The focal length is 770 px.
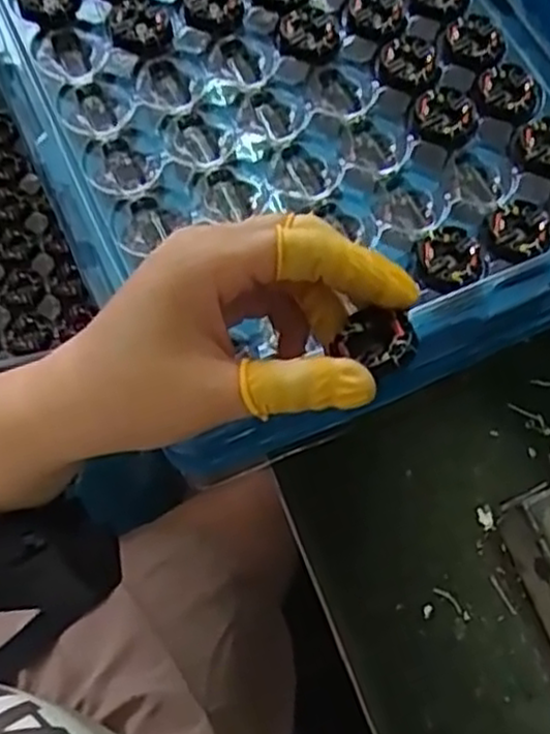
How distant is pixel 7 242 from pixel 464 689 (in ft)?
1.612

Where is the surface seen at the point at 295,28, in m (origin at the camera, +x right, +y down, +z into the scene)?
(0.012, -0.178, 0.419)

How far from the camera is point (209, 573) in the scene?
58.9 centimetres

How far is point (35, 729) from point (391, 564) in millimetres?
170

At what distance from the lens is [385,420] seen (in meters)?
0.393

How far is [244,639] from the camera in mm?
581

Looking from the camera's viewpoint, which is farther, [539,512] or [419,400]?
[419,400]

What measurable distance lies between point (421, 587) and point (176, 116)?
266 millimetres

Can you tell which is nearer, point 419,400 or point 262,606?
point 419,400

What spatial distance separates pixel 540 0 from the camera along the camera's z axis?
1.333 feet

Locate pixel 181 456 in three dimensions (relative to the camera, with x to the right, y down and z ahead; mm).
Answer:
(-41, 40, 343)

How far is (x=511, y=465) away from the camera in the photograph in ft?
1.263

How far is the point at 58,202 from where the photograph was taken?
14.48 inches

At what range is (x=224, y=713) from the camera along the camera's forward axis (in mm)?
546

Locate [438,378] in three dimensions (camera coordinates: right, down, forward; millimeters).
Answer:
(83, 7, 385)

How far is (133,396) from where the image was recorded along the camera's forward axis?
0.273m

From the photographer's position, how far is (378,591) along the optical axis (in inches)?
14.10

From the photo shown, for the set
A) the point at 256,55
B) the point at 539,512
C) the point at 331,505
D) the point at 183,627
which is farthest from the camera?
the point at 183,627

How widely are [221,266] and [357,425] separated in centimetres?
15.3

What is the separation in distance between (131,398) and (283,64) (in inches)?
8.96

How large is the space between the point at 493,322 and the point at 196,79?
19.7cm

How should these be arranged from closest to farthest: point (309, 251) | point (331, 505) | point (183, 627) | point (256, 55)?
point (309, 251) < point (331, 505) < point (256, 55) < point (183, 627)

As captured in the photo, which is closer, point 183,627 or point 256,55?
point 256,55
